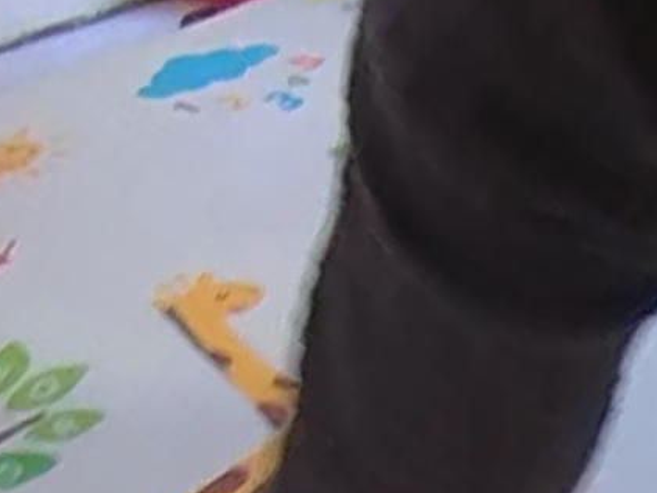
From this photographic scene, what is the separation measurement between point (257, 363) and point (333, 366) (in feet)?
1.720

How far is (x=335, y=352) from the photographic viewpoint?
1.095ft

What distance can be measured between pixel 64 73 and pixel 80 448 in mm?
633

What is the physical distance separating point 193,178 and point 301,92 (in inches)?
7.28

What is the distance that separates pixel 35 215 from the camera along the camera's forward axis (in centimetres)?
112.8

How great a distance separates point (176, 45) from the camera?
1394 mm

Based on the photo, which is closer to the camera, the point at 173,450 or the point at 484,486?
the point at 484,486

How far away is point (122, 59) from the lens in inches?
53.23

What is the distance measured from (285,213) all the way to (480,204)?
2.973ft

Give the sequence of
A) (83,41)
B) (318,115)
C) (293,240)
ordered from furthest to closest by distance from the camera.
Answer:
(83,41) > (318,115) > (293,240)

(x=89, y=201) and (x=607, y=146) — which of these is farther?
(x=89, y=201)

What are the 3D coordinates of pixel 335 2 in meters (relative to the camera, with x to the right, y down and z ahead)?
(0.010, -0.321, 1.477)

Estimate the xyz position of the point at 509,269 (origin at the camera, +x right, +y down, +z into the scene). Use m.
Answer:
(0.045, 0.006, 0.277)

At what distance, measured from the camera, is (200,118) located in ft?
4.126

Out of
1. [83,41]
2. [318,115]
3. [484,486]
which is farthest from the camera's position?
[83,41]

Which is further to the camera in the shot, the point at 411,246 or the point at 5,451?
the point at 5,451

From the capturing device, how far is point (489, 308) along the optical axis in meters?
0.280

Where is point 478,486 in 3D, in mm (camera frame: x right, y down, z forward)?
(43, 69, 322)

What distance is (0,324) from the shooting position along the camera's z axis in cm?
97.0

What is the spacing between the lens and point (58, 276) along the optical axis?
1.023 m

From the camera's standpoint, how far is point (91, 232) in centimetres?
110.5

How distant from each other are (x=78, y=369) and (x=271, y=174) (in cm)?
40.6

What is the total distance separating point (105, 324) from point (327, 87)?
0.476 m
